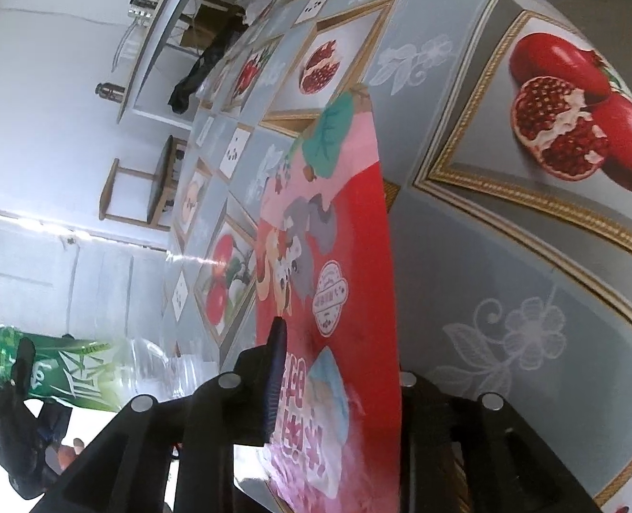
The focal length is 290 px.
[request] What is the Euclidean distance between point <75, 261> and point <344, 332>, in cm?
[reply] 202.9 centimetres
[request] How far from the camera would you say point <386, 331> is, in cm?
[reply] 7.0 centimetres
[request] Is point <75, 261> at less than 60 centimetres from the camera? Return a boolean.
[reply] false
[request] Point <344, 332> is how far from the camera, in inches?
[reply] 3.3 inches
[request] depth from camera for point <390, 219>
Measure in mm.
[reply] 128 millimetres
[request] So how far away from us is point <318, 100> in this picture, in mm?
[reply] 197 millimetres
